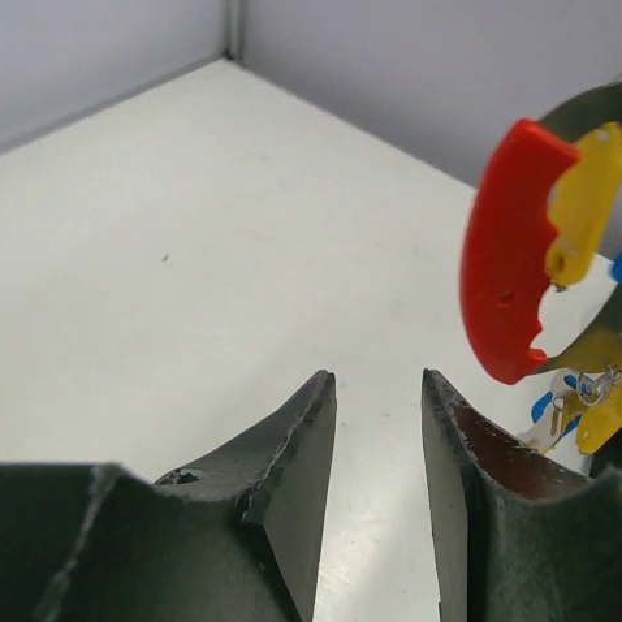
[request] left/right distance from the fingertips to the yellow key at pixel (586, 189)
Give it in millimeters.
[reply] I'd say 55 mm right.
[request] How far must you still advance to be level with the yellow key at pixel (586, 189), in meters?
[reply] The yellow key at pixel (586, 189) is 0.032 m ahead.
